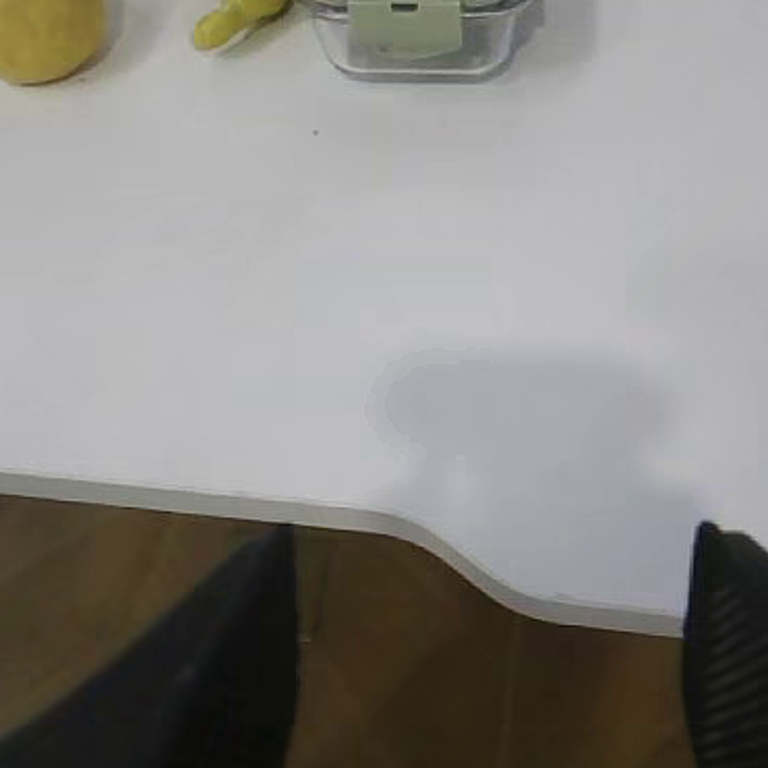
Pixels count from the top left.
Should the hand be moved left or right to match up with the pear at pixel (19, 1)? Left
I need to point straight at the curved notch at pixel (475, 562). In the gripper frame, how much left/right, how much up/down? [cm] 0.1cm left; 12.0cm down
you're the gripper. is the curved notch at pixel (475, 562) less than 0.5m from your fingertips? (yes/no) Yes
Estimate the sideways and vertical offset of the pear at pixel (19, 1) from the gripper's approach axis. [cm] 18.7cm left; 4.4cm up
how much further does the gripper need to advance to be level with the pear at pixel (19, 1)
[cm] About 35.9cm
